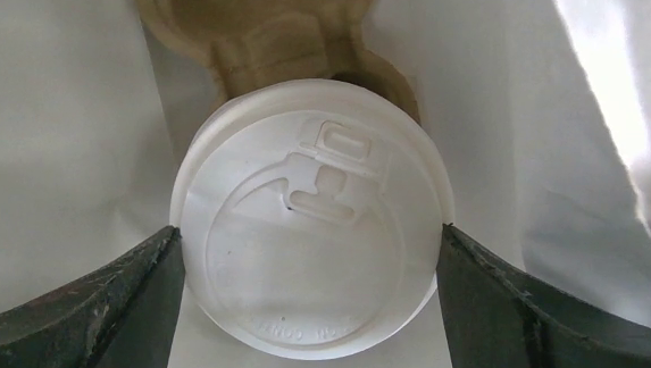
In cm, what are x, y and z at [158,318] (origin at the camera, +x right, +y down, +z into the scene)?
(-4.0, 3.2, 11.9)

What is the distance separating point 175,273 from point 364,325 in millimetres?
57

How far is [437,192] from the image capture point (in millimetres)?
137

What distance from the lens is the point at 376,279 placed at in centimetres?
14.5

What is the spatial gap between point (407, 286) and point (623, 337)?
7.6 centimetres

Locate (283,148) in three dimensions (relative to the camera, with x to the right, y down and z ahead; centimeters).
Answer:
(-1.1, -1.0, 13.2)

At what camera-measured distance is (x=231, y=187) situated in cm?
13.6

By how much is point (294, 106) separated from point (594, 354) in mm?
88

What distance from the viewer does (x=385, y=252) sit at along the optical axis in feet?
0.47

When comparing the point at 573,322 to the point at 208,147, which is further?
the point at 208,147

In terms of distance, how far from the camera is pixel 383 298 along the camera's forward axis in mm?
147

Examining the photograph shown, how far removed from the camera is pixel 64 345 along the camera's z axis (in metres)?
0.07

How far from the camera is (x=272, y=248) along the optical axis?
14.4cm

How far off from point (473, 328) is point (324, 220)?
0.05 metres

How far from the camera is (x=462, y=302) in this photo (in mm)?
122

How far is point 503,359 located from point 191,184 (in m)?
0.09

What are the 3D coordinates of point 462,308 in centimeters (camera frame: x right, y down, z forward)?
(3.4, 3.1, 12.2)

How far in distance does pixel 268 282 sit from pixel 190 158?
4.3 centimetres

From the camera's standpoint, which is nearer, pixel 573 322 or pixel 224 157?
pixel 573 322

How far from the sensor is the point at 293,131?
0.13 m

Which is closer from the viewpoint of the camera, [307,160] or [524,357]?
[524,357]
